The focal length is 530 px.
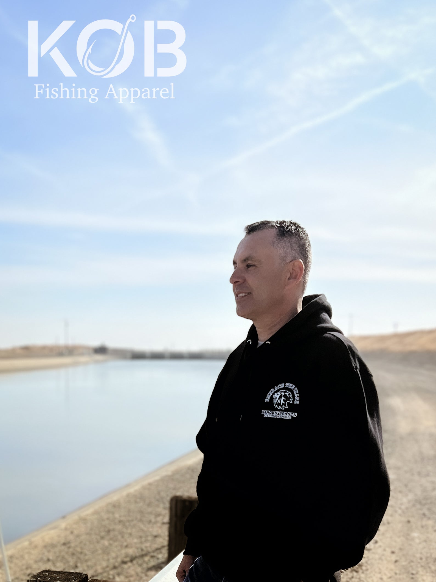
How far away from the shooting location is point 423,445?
9.84 metres

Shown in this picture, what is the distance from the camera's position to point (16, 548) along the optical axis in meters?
7.20

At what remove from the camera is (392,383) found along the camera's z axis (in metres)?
24.5

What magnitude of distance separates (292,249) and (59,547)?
612cm

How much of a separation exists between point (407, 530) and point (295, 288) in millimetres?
4427

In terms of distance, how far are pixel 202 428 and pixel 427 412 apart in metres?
13.7

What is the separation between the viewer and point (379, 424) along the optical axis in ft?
6.07

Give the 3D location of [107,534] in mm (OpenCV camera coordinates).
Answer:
(-1411, 3090, 6734)

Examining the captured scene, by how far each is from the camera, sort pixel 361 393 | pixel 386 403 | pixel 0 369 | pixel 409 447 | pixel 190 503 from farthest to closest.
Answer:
pixel 0 369 → pixel 386 403 → pixel 409 447 → pixel 190 503 → pixel 361 393

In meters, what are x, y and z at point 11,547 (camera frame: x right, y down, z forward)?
(-2.94, 3.64, 7.52)

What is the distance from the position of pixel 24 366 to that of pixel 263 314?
68.1 meters

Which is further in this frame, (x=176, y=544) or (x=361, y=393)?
(x=176, y=544)

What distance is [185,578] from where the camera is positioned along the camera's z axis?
200cm

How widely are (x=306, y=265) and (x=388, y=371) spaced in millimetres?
35092

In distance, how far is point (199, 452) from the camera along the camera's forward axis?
12297 millimetres

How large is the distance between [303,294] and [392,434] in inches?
398

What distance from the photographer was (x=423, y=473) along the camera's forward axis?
784cm

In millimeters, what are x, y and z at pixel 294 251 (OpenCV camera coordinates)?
(294, -152, 2027)

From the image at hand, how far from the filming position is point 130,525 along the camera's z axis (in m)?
6.92

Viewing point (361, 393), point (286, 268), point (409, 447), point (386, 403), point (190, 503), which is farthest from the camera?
point (386, 403)

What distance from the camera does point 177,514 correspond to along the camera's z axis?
178 inches

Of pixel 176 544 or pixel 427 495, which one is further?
pixel 427 495

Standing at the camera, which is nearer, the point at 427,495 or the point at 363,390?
the point at 363,390
